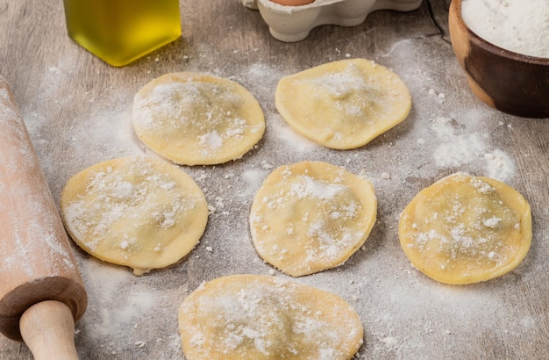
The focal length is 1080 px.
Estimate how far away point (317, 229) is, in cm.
60.7
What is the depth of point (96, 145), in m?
0.66
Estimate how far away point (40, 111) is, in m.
0.68
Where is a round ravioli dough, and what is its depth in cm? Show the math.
Location: (134, 212)
Edges: (60, 204), (206, 221)
Apparent size = sqrt((206 - 60)^2 + (221 - 204)^2) = 147 px
True size: about 8.3 cm
Distance = focal length * true size / apparent size = 1080 * 8.3 / 147 = 61.0 cm
